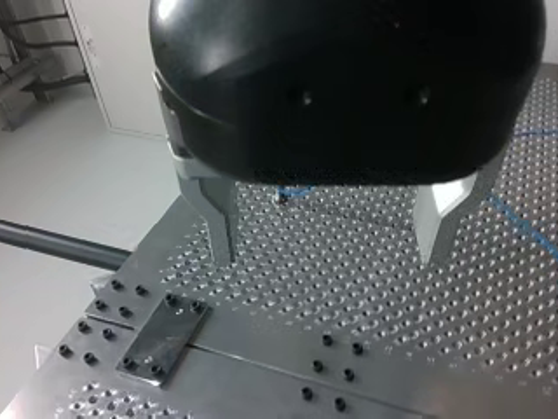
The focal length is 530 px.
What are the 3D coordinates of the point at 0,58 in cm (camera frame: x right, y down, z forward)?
(-112.6, -61.1, 220.0)

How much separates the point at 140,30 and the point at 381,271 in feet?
4.781

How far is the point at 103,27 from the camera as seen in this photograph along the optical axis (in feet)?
5.905

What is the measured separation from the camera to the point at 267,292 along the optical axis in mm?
563

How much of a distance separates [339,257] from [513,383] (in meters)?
0.217

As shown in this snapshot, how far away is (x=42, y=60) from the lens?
2.224 meters

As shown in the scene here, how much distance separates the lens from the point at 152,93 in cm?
190.7

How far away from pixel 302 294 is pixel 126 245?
1154 millimetres

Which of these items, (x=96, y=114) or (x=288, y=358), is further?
(x=96, y=114)

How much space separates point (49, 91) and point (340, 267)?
210.4cm

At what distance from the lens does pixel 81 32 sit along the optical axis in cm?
185.1

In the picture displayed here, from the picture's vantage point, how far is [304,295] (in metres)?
0.555

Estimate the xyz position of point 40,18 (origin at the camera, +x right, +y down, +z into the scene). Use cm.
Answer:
(-92.1, -73.8, 210.4)

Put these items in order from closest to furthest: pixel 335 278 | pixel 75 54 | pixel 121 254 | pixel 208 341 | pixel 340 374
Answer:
pixel 340 374 → pixel 208 341 → pixel 335 278 → pixel 121 254 → pixel 75 54

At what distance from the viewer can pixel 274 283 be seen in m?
0.571

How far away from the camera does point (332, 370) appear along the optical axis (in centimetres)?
48.4

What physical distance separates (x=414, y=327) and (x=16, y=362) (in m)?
1.242

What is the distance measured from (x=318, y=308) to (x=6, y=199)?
160.9 cm

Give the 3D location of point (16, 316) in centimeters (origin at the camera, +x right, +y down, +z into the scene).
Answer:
(-74.1, 30.4, 151.2)

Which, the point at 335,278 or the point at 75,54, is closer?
the point at 335,278

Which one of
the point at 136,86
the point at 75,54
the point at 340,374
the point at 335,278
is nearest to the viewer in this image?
the point at 340,374

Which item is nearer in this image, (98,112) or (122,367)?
(122,367)

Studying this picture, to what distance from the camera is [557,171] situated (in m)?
0.686
